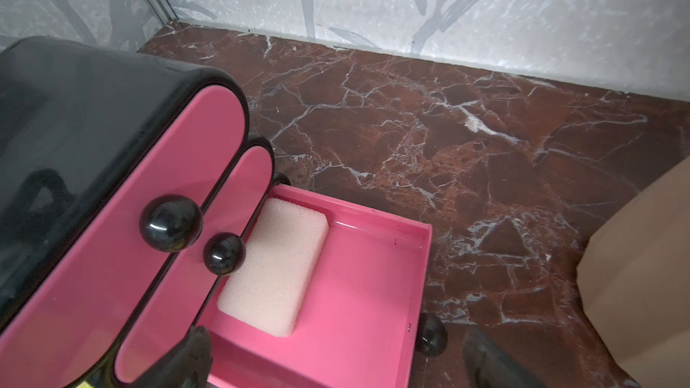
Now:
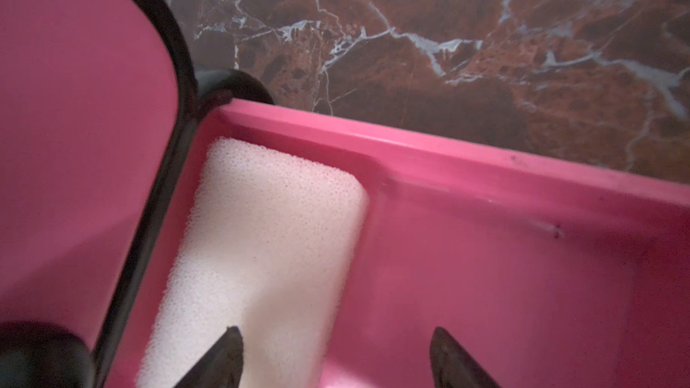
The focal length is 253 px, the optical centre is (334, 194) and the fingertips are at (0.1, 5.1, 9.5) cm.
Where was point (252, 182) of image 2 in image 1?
[284, 214]
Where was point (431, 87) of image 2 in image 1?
[356, 188]
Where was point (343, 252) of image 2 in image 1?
[316, 245]
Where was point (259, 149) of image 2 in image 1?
[287, 202]
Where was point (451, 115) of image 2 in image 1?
[363, 200]
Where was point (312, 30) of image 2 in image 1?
[308, 159]
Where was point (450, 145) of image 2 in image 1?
[356, 205]
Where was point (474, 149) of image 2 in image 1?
[363, 207]
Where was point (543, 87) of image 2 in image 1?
[395, 193]
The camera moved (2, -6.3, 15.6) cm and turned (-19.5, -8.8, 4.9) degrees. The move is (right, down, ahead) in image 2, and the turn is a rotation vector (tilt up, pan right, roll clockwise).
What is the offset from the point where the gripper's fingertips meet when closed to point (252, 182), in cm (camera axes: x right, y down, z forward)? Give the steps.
In image 1: (284, 214)
Lens distortion: small
Corrected for the turn = (284, 214) rotated by (19.5, 8.8, -4.9) degrees = (321, 129)
Disparity in x = 321 - 252 = 69 px
Pixels from centre = 321 - 334 = -13 px
Depth = (focal length · move right - pixels from centre · move ahead) / disparity = (253 · 2 - (-13) · 15.6) / 69 = (506 - (-202.8)) / 69 = 708.8 / 69 = 10.3 cm
Right of the camera = (x - centre x) · depth / focal length = (252 - 334) · 10.3 / 253 = -3.3 cm
Down from the camera = (y - centre y) · depth / focal length = (182 - 194) · 10.3 / 253 = -0.5 cm
Offset = (right, down, depth) - fingertips = (-3.3, -0.5, 10.3) - (0.1, 5.1, 9.5) = (-3.4, -5.6, 0.8) cm
Between the fingers? no
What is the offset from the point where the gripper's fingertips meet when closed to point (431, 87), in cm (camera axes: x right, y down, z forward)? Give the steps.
In image 1: (356, 188)
Lens distortion: small
Corrected for the turn = (356, 188) rotated by (19.5, 8.8, -4.9) degrees = (395, 92)
Disparity in x = 395 - 431 = -36 px
Pixels from centre = 395 - 334 = 61 px
Depth = (focal length · move right - pixels from centre · move ahead) / disparity = (253 · 2 - 61 · 15.6) / (-36) = (506 - 951.6) / (-36) = -445.6 / (-36) = 12.4 cm
Right of the camera ≈ 4.8 cm
Down from the camera ≈ -4.9 cm
Offset = (right, down, depth) - fingertips = (4.8, -4.9, 12.4) - (0.1, 5.1, 9.5) = (4.7, -10.0, 2.9) cm
Between the fingers? no
